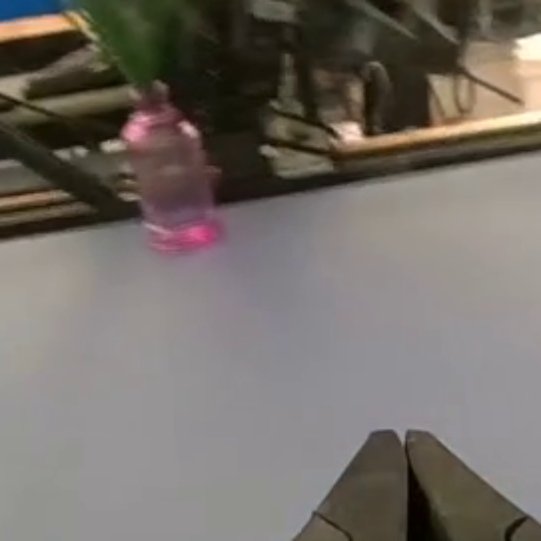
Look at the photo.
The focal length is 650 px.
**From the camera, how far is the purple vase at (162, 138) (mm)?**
499 mm

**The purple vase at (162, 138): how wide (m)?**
0.057 m

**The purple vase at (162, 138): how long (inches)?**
5.0 in

